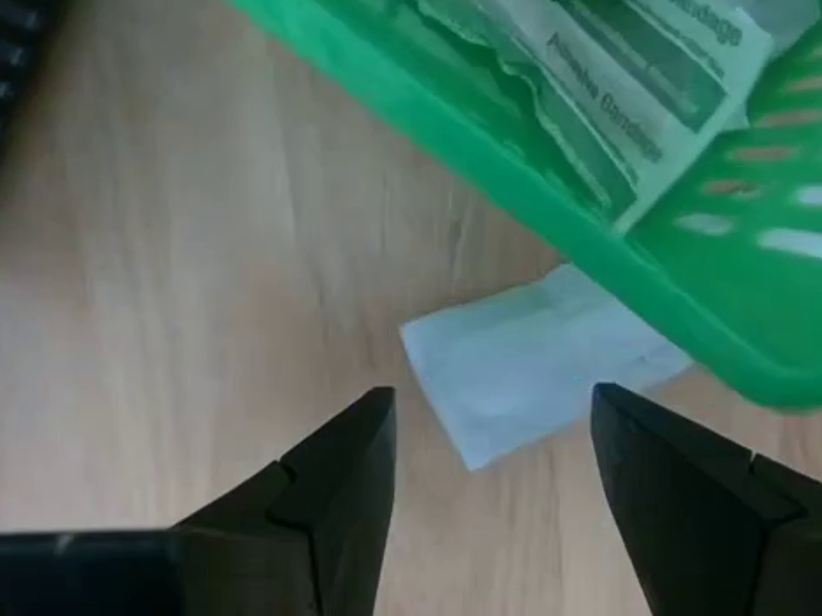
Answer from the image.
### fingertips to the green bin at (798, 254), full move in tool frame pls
3.5 centimeters to the right, then 3.7 centimeters up, then 2.8 centimeters back

